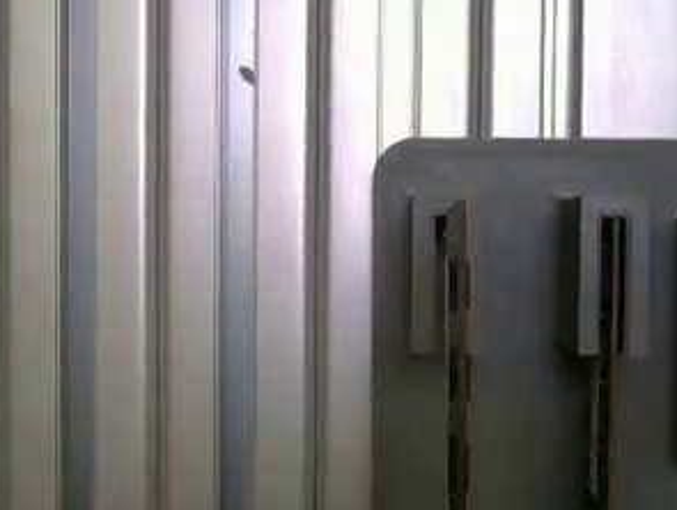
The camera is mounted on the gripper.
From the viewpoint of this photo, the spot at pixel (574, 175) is 21.2 centimetres away.
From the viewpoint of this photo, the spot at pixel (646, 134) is 21.8 centimetres away.
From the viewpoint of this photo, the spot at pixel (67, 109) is 22.8 centimetres away.
